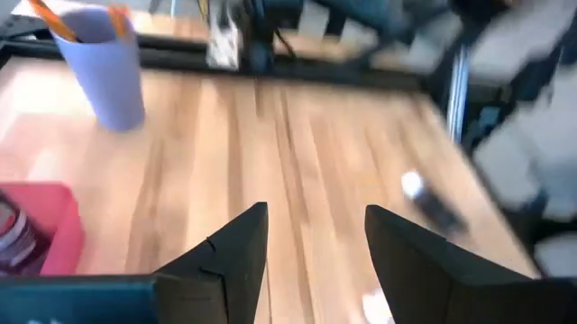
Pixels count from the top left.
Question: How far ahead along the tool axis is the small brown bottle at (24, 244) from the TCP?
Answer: 10.2 centimeters

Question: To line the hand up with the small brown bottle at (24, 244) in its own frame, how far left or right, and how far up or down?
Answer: Left 22.8 centimeters; down 8.6 centimeters

